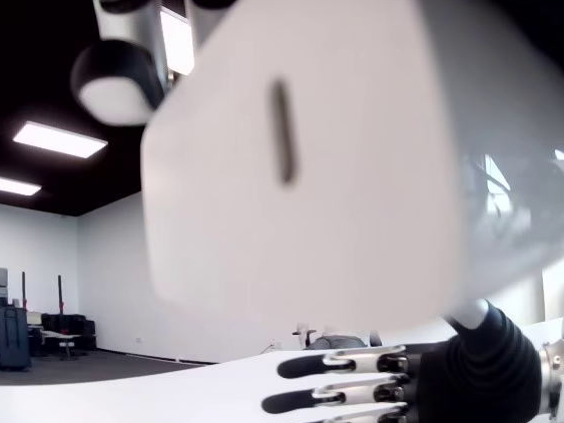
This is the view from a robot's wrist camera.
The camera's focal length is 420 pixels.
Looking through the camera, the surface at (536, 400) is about 5.5 inches away.
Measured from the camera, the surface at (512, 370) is 5.6 inches away.
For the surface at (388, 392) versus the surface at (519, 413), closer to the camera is the surface at (519, 413).
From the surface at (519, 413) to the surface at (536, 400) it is 0.4 inches.
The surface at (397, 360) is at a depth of 7.0 inches.
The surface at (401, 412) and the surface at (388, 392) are 0.5 inches apart.
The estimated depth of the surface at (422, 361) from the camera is 6.8 inches.
